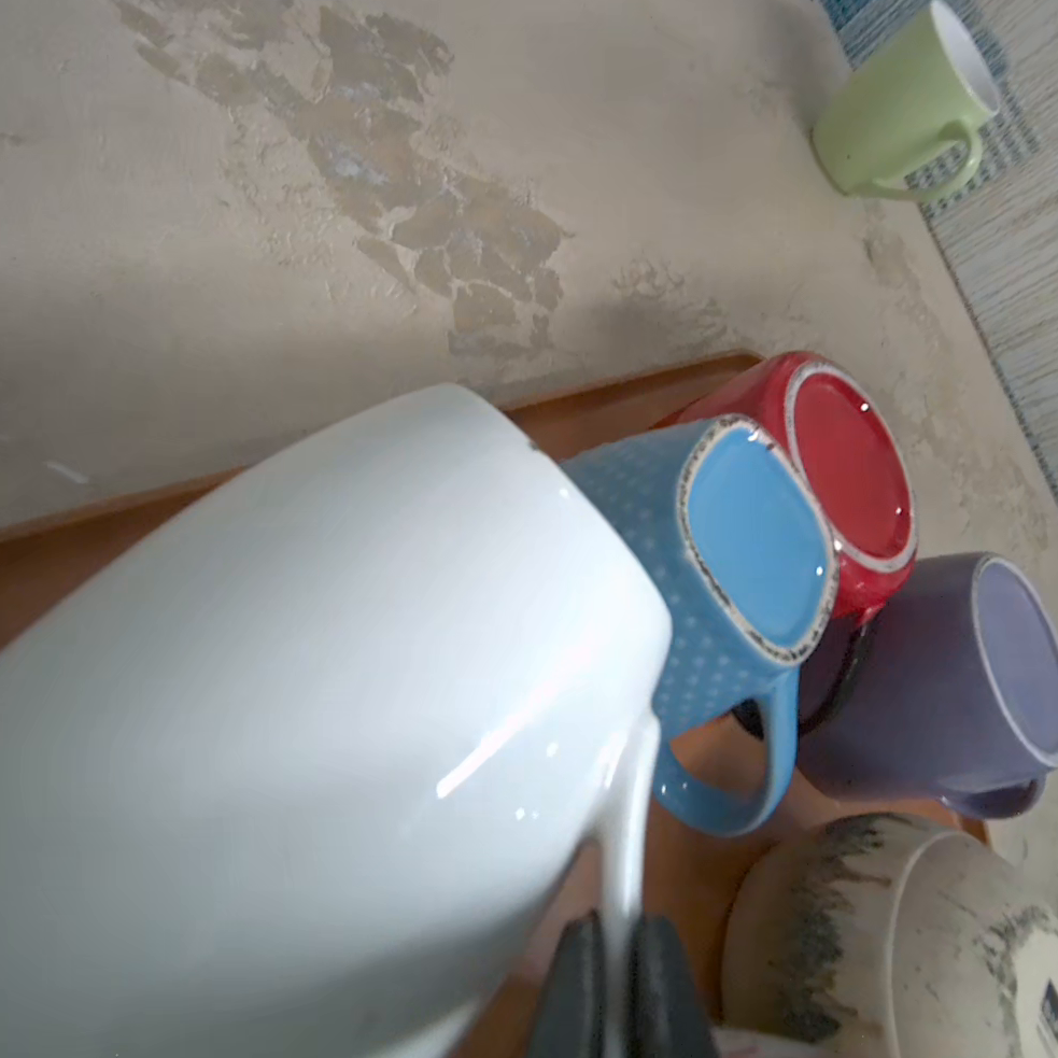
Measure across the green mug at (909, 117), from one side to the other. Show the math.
Physical size ≈ 10.5 cm
Opposite edges: (863, 65), (968, 182)
Apparent size = sqrt((968 - 863)^2 + (182 - 65)^2) = 157 px
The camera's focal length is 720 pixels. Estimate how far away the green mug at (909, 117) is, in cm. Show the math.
Distance = focal length * physical size / apparent size = 720 * 10.5 / 157 = 48.2 cm
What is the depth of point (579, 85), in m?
0.367
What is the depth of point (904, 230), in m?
0.597
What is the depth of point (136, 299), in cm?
19.8
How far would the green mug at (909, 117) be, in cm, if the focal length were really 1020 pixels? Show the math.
Distance = focal length * physical size / apparent size = 1020 * 10.5 / 157 = 68.2 cm
